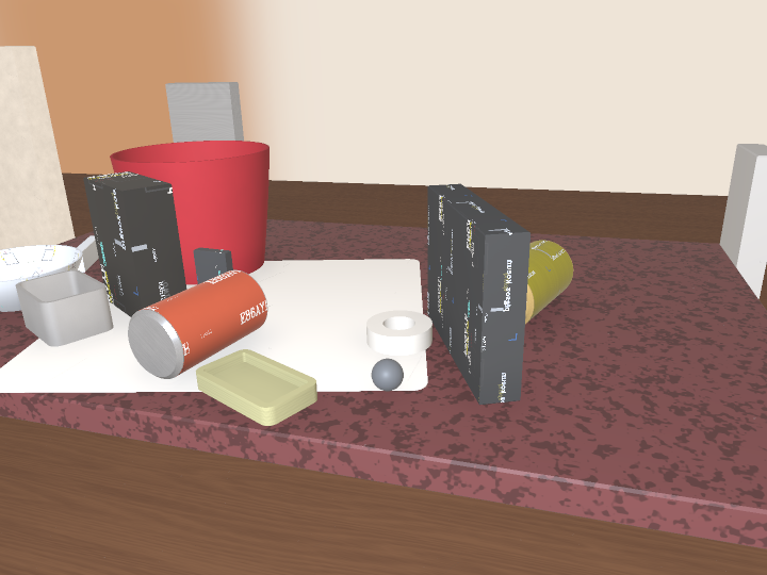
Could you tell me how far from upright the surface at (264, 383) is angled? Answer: 90 deg
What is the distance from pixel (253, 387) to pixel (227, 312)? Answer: 8.6 centimeters
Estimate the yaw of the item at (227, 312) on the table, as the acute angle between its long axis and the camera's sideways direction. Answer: 61 deg
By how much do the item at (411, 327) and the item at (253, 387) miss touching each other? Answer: 9.3 centimeters
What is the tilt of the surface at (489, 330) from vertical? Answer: 0 deg
